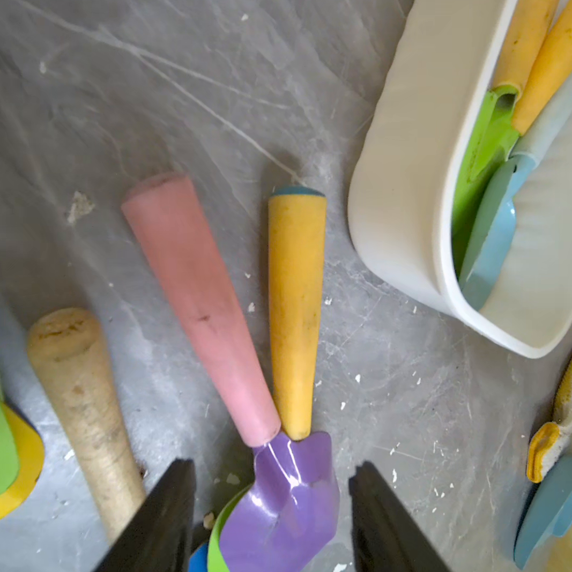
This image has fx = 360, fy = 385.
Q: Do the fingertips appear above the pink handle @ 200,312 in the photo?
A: No
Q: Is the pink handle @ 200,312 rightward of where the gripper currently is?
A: No
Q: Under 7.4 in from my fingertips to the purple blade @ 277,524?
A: Yes
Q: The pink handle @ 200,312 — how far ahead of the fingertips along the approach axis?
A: Approx. 4.4 cm
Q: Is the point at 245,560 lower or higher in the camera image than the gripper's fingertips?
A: Lower
